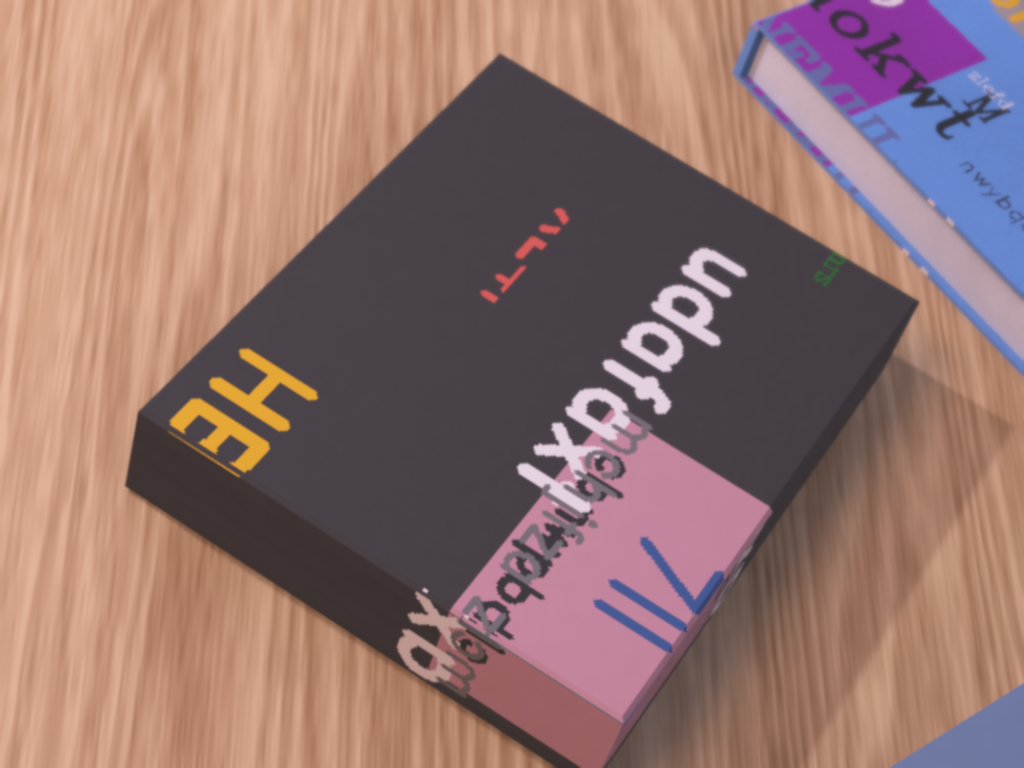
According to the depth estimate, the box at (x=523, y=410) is 0.411 meters from the camera.
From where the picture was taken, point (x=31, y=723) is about 0.378 meters away.
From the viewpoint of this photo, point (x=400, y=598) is 0.387 meters away.
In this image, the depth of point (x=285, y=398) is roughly 0.401 meters.
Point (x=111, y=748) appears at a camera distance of 0.379 meters.
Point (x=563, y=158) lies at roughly 0.451 meters from the camera.
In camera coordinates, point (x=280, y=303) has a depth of 0.414 meters.
